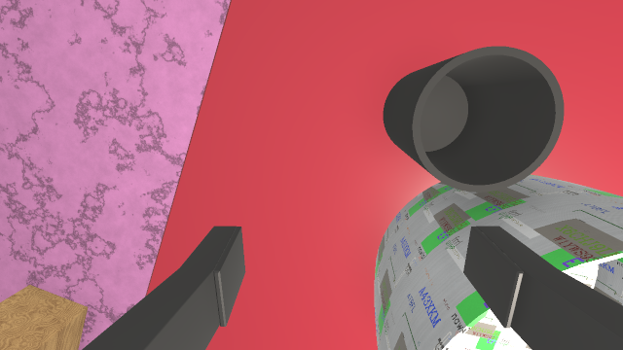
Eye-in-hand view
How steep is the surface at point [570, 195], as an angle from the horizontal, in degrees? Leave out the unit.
89

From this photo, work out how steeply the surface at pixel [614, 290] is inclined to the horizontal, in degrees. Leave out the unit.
82

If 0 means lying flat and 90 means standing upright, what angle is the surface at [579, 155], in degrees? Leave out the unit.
0

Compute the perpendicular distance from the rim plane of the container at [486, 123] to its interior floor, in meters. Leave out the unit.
0.114

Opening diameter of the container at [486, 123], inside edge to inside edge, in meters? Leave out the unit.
0.073

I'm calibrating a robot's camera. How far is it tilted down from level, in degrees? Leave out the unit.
75

